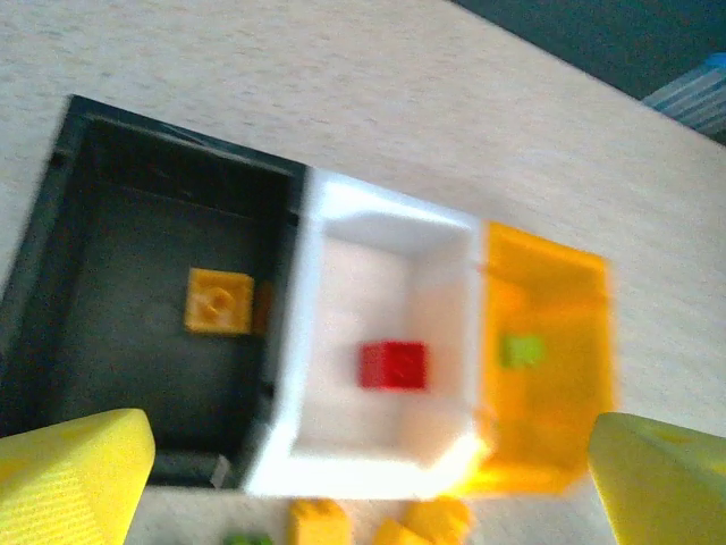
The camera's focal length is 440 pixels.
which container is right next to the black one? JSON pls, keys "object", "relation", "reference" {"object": "white bin", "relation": "next to", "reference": "black bin"}
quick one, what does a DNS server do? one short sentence It translates domain names into IP addresses.
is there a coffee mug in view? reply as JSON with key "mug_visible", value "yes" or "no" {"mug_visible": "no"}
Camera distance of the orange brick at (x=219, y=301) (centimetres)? 25 cm
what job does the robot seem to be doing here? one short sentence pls It seems to be sorting small colored blocks into bins.
